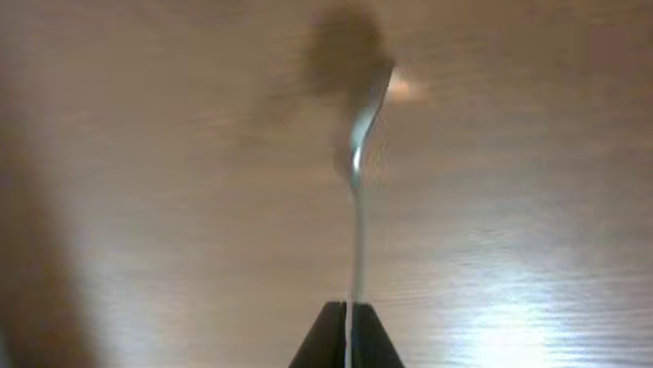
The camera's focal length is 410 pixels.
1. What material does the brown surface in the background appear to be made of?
Wood
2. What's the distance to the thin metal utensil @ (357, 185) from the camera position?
0.214 metres
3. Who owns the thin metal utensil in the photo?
The photo can't show who owns it.
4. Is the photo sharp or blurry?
Quite blurry
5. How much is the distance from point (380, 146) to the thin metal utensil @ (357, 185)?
0.024 metres
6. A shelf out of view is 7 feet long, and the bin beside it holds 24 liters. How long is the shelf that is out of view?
7 feet
